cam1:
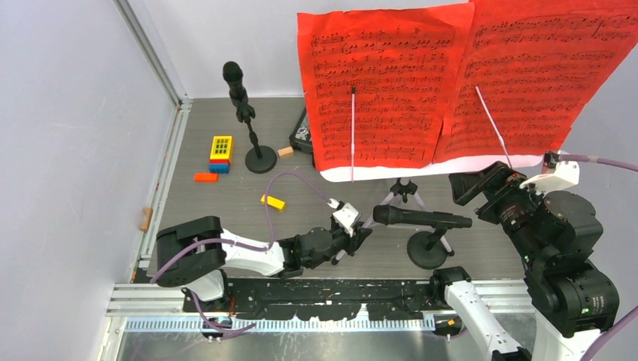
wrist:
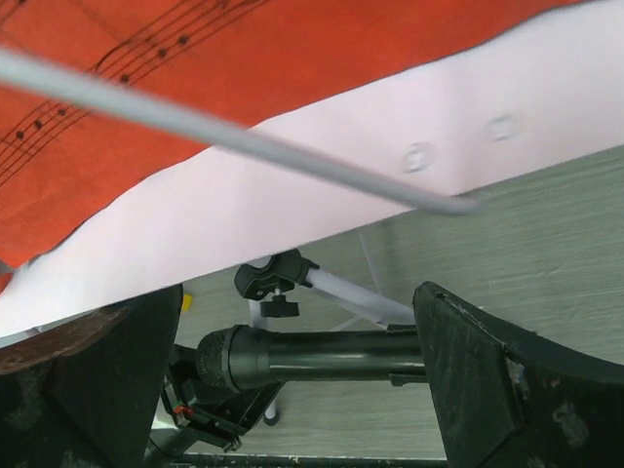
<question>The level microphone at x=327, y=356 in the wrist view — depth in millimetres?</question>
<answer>Approx. 285 millimeters</answer>
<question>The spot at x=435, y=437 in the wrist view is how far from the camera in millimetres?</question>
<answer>Approx. 455 millimeters</answer>
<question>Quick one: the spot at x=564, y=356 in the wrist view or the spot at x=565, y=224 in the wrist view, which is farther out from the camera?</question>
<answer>The spot at x=565, y=224 in the wrist view</answer>
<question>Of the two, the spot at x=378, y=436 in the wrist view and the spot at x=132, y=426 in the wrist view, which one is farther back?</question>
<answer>The spot at x=378, y=436 in the wrist view</answer>
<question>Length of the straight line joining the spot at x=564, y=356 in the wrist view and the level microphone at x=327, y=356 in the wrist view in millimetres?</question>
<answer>Approx. 217 millimeters</answer>
